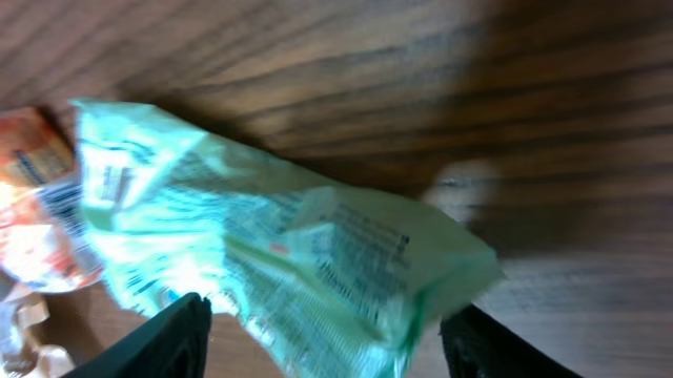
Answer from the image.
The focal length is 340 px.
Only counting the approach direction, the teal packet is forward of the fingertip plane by 0.7 inches.
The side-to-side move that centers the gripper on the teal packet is 1.8 inches to the left.
